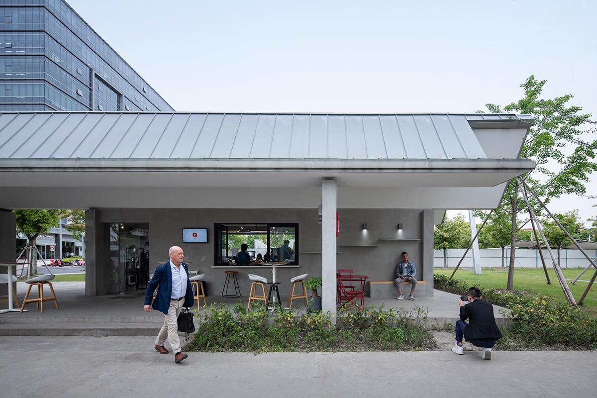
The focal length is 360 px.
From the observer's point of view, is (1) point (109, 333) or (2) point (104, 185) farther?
(2) point (104, 185)

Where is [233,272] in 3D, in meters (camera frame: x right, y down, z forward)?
(-1.82, 2.06, 10.13)

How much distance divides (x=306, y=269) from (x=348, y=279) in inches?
52.8

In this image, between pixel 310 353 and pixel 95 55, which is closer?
pixel 310 353

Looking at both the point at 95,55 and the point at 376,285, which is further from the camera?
the point at 95,55

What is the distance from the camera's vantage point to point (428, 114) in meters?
8.47

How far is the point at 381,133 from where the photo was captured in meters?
7.71

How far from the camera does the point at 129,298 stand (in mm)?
10227

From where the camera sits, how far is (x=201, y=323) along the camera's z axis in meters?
6.54

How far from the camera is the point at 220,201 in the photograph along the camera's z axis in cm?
1039

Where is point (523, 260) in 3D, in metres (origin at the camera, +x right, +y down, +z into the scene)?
(21.17, 5.79, 34.06)

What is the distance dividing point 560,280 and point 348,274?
5698 millimetres

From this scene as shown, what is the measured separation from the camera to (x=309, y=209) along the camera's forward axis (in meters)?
10.6

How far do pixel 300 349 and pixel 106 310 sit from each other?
4990 mm

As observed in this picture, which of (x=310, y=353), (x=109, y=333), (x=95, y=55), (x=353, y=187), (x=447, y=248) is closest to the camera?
(x=310, y=353)

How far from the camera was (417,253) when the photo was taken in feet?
34.9

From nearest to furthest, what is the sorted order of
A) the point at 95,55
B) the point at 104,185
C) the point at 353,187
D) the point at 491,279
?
the point at 104,185, the point at 353,187, the point at 491,279, the point at 95,55

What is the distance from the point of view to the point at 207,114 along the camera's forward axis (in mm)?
8609

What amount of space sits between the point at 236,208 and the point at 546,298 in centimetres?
779

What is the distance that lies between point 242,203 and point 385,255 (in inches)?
175

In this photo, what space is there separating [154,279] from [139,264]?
8187 mm

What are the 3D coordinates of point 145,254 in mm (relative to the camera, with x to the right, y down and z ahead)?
(-5510, 1998, 13016)

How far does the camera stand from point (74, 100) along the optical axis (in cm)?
4975
